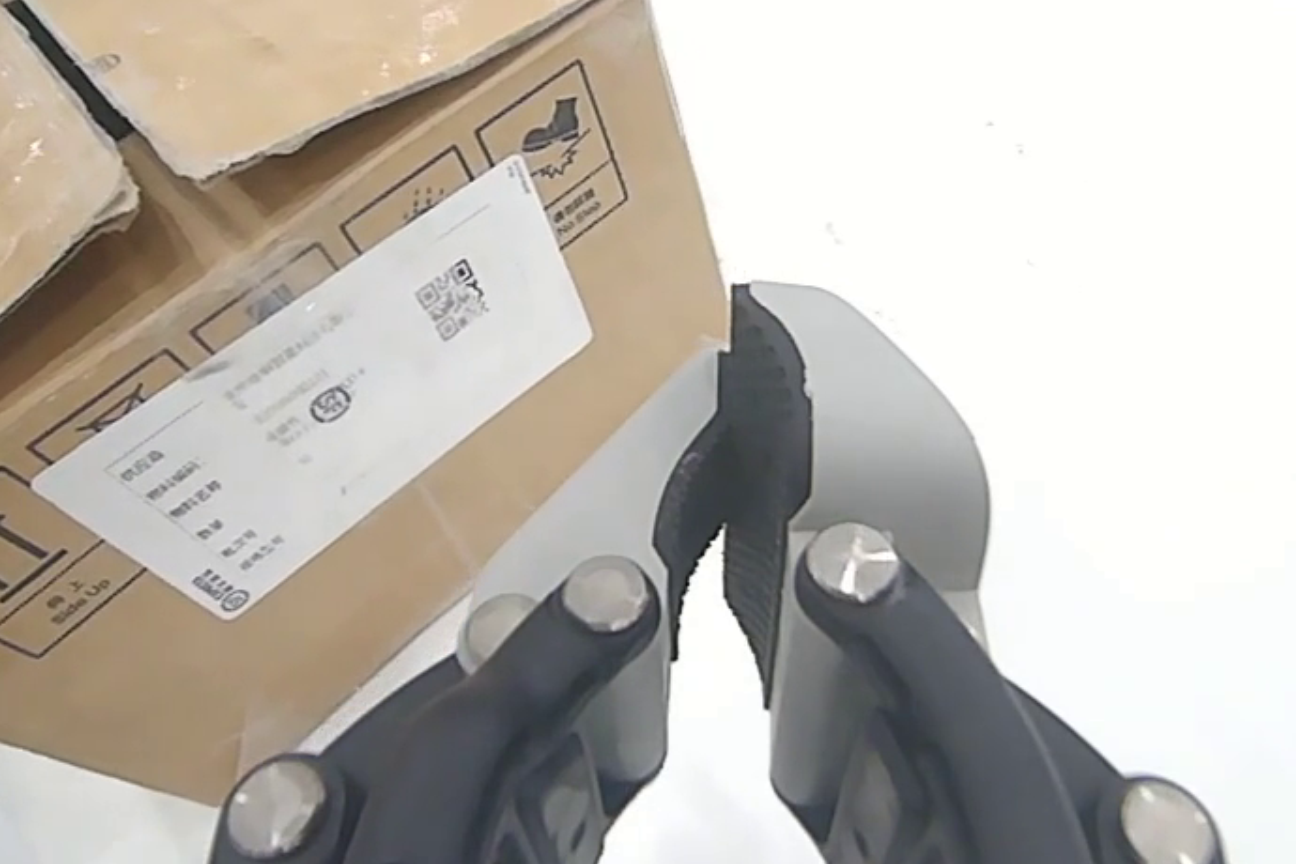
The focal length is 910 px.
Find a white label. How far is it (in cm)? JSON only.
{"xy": [243, 470], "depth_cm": 21.9}
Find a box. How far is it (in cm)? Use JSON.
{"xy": [385, 248], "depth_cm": 21.3}
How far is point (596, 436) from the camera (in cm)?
30.9
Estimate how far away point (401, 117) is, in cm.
20.5
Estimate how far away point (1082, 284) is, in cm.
33.7
